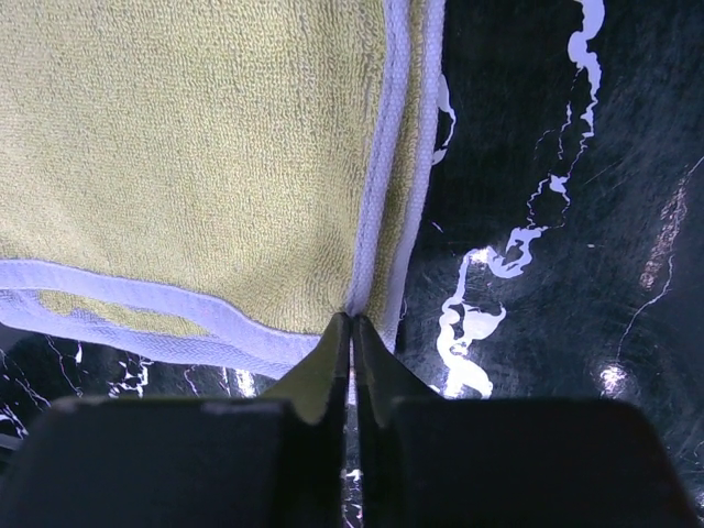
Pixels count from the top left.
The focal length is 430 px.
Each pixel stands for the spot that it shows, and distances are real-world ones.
(1) How far is point 341,180 to point 202,154?
Solution: It comes to 5.1 cm.
(2) Need to know the nearer one: point 341,180 or point 177,463.
Solution: It looks like point 177,463 is nearer.
(3) How far does point 183,238 lie from the point of view of this shot?
Solution: Maybe 17.1 cm.
(4) point 426,307 or point 6,376 nearer to camera
Solution: Point 426,307, it seems.
(5) Distance between point 6,376 and point 177,463 please
Solution: 35.7 cm
(6) Need the farther of point 202,154 and point 581,184 from the camera.
Solution: Point 202,154, by depth.
